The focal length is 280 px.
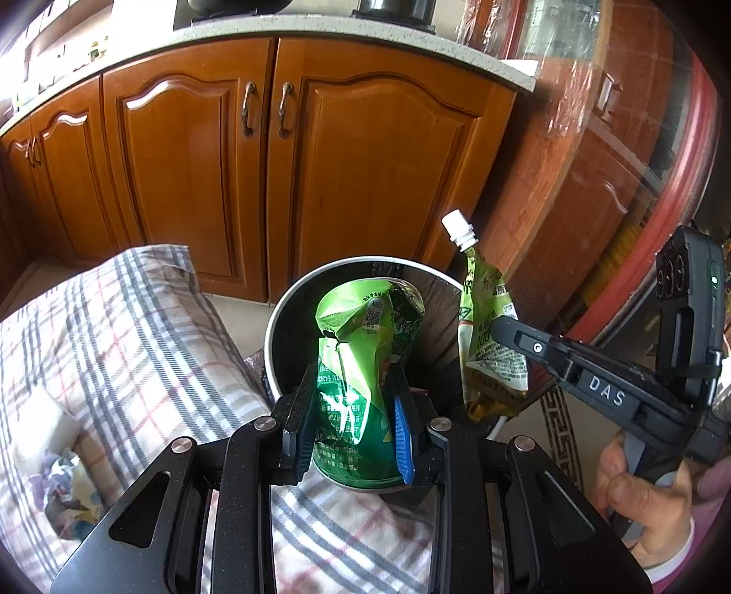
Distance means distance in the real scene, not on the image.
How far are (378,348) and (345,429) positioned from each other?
31 mm

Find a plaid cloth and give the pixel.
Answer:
(114, 347)

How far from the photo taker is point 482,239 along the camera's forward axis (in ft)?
2.116

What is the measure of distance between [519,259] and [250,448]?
56.6cm

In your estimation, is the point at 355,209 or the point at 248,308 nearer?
the point at 355,209

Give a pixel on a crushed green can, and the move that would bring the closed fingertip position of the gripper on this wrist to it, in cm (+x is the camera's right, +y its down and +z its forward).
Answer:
(365, 347), offset (0.5, -1.9, -3.6)

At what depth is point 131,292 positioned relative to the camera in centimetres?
20.8

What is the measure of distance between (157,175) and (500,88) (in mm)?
755

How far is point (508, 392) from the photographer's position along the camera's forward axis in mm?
152

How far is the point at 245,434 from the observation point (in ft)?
0.226

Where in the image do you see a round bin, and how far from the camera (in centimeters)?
(283, 311), 21.6 centimeters

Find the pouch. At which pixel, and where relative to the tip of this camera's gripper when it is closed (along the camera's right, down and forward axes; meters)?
(484,329), offset (0.085, -0.016, 0.035)

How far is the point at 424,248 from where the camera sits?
25.32 inches

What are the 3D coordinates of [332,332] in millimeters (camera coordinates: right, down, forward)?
(-7, 11, 98)

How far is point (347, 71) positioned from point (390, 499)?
0.576 meters

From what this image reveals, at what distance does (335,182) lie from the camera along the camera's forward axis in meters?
0.537

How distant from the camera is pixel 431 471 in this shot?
0.207ft

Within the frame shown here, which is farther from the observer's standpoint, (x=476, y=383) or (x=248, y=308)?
(x=248, y=308)

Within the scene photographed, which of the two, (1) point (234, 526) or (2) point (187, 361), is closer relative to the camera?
(1) point (234, 526)

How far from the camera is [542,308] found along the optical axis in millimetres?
404

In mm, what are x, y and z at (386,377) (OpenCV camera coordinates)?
(13, 28, 100)
